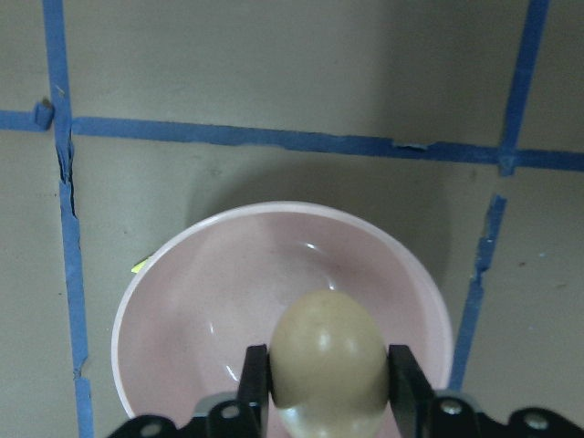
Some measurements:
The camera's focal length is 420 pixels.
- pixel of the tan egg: (x=328, y=361)
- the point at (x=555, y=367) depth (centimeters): 28.5
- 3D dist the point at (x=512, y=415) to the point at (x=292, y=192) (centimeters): 17.1
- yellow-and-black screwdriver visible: nope
